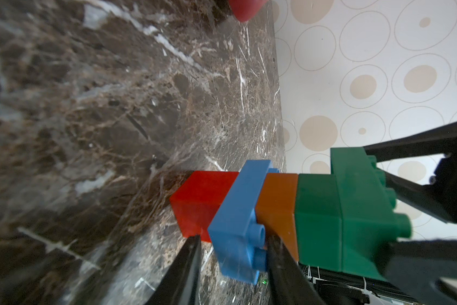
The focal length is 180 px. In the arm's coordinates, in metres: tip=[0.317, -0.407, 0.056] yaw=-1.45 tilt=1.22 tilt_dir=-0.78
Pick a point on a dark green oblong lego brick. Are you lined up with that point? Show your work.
Dark green oblong lego brick: at (318, 207)
Where the gripper would land if lowered vertically: (232, 245)
Error right in the image ≈ 0.004 m
Error up in the image ≈ 0.020 m
Image right, in the arm's axes = (cos(yaw), sin(yaw)) = (cos(-1.45), sin(-1.45)) = (0.121, -0.993)
Image up, in the arm's axes = (-sin(yaw), cos(yaw)) = (0.993, 0.121)
Move = error right * image right + error up * image up = 0.004 * (0.121, -0.993) + 0.020 * (0.993, 0.121) = (0.020, -0.002) m
Target = tip + move = (0.317, -0.407) + (0.020, -0.002) = (0.337, -0.409) m
Distance to move = sqrt(0.020^2 + (-0.002)^2) = 0.02010 m
Lined up (within 0.02 m)? 0.02010 >= 0.02, so no
